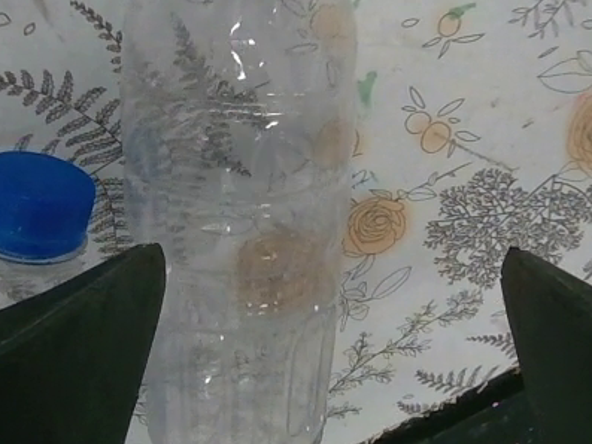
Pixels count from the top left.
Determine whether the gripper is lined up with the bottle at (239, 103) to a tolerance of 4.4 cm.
Yes.
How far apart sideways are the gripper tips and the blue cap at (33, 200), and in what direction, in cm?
7.8 cm left.
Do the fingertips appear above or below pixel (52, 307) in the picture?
Above.
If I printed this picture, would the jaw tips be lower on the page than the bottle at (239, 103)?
Yes.
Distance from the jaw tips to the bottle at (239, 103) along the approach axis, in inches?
2.6 in.
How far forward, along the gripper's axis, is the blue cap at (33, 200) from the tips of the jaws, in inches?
0.5 in.
